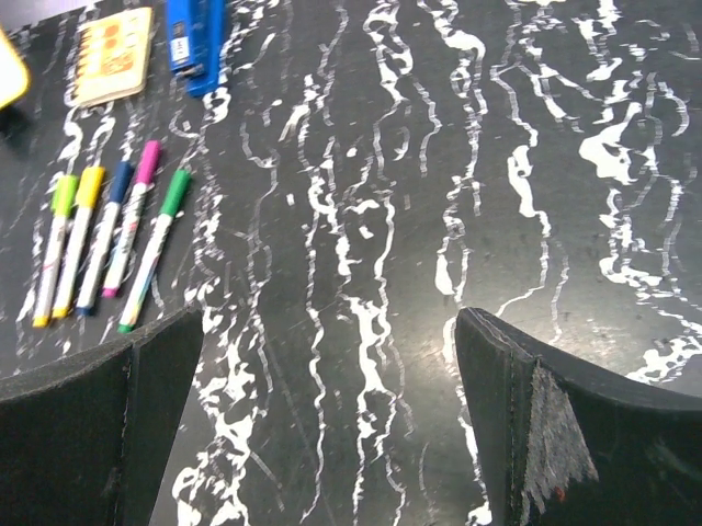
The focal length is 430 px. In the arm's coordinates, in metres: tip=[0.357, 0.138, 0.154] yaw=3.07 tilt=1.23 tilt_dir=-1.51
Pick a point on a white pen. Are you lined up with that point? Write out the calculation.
White pen: pixel (61, 202)
Where the gripper would land, going straight down: (407, 360)
Offset right in the picture ≈ -0.313 m
Offset up in the picture ≈ 0.155 m
Picture right, in the arm's axes = (cos(yaw), sin(yaw)) = (cos(3.07), sin(3.07)) = (-0.997, 0.072)
Picture up, in the arm's axes = (-sin(yaw), cos(yaw)) = (-0.072, -0.997)
Move = offset right × picture right + offset up × picture up = -0.313 × (-0.997, 0.072) + 0.155 × (-0.072, -0.997) = (0.301, -0.177) m
Goal = tip + move = (0.357, 0.138) + (0.301, -0.177) = (0.658, -0.039) m
Length of the move = √(0.301² + (-0.177)²) = 0.349 m
Lined up (within 0.02 m)? 0.349 ≥ 0.02, so no
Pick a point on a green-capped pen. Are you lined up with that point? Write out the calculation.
Green-capped pen: pixel (181, 178)
Where the gripper would land, going straight down: (407, 360)
Offset right in the picture ≈ -0.182 m
Offset up in the picture ≈ 0.157 m
Picture right, in the arm's axes = (cos(yaw), sin(yaw)) = (cos(3.07), sin(3.07)) = (-0.997, 0.072)
Picture up, in the arm's axes = (-sin(yaw), cos(yaw)) = (-0.072, -0.997)
Move = offset right × picture right + offset up × picture up = -0.182 × (-0.997, 0.072) + 0.157 × (-0.072, -0.997) = (0.170, -0.170) m
Goal = tip + move = (0.357, 0.138) + (0.170, -0.170) = (0.527, -0.032) m
Length of the move = √(0.170² + (-0.170)²) = 0.240 m
Lined up (within 0.02 m)? 0.240 ≥ 0.02, so no
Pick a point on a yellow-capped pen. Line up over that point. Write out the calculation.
Yellow-capped pen: pixel (91, 180)
Where the gripper would land, going straight down: (407, 360)
Offset right in the picture ≈ -0.283 m
Offset up in the picture ≈ 0.173 m
Picture right, in the arm's axes = (cos(yaw), sin(yaw)) = (cos(3.07), sin(3.07)) = (-0.997, 0.072)
Picture up, in the arm's axes = (-sin(yaw), cos(yaw)) = (-0.072, -0.997)
Move = offset right × picture right + offset up × picture up = -0.283 × (-0.997, 0.072) + 0.173 × (-0.072, -0.997) = (0.270, -0.193) m
Goal = tip + move = (0.357, 0.138) + (0.270, -0.193) = (0.627, -0.055) m
Length of the move = √(0.270² + (-0.193)²) = 0.332 m
Lined up before moving (within 0.02 m)? 0.332 ≥ 0.02, so no
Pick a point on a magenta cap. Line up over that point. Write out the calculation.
Magenta cap: pixel (149, 158)
Where the gripper would land, going straight down: (407, 360)
Offset right in the picture ≈ -0.219 m
Offset up in the picture ≈ 0.183 m
Picture right, in the arm's axes = (cos(yaw), sin(yaw)) = (cos(3.07), sin(3.07)) = (-0.997, 0.072)
Picture up, in the arm's axes = (-sin(yaw), cos(yaw)) = (-0.072, -0.997)
Move = offset right × picture right + offset up × picture up = -0.219 × (-0.997, 0.072) + 0.183 × (-0.072, -0.997) = (0.205, -0.198) m
Goal = tip + move = (0.357, 0.138) + (0.205, -0.198) = (0.562, -0.060) m
Length of the move = √(0.205² + (-0.198)²) = 0.285 m
Lined up before moving (within 0.02 m)? 0.285 ≥ 0.02, so no
